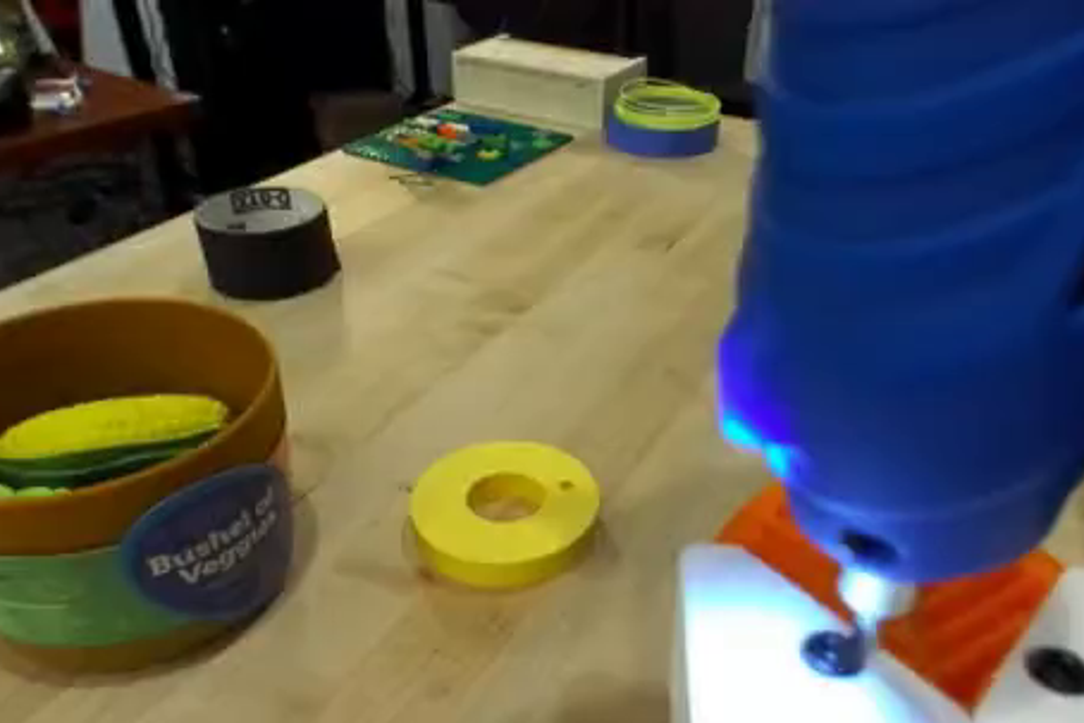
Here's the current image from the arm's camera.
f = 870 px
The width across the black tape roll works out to 8.4 centimetres.
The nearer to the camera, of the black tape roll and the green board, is the black tape roll.
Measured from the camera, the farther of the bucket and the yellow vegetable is the yellow vegetable.
